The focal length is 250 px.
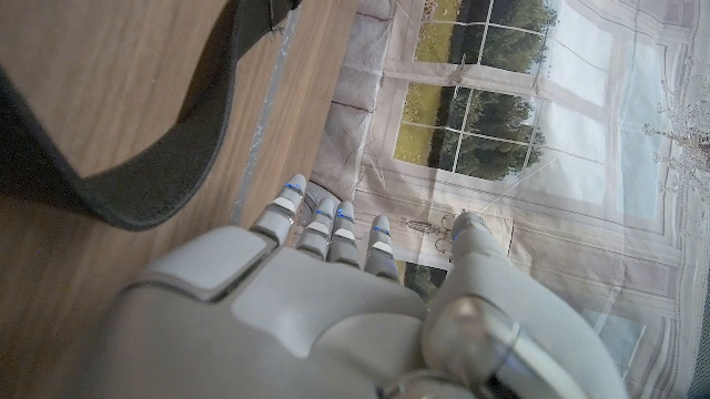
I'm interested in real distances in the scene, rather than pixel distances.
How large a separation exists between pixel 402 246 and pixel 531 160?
295 mm

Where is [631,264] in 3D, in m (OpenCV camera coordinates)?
(0.528, 0.100, 0.478)

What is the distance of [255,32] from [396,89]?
391 mm

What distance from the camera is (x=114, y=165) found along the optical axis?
0.359 ft

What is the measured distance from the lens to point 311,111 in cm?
38.7

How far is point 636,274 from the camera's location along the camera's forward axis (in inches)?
18.78

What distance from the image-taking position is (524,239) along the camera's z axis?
1.636 feet

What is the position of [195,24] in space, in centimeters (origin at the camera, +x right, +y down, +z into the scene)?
(-8.7, -9.0, 13.1)

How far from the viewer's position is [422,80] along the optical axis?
0.51 meters

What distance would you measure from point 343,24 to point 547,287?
61.4cm

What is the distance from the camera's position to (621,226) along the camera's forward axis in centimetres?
48.1

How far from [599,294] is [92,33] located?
28.38 inches

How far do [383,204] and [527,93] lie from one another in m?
0.34

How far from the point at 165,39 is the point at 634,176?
0.75 m

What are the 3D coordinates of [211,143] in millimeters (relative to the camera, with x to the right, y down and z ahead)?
(-74, -30, 124)

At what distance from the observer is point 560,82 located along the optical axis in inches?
18.84

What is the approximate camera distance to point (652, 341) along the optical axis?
0.48 meters

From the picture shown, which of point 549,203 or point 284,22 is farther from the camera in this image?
point 549,203

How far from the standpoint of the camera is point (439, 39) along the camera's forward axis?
0.50 meters

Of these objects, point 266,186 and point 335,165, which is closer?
point 266,186

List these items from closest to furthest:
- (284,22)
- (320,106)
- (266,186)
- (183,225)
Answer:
(183,225) → (284,22) → (266,186) → (320,106)

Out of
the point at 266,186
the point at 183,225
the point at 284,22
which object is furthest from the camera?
the point at 266,186

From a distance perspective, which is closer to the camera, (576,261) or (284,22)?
(284,22)
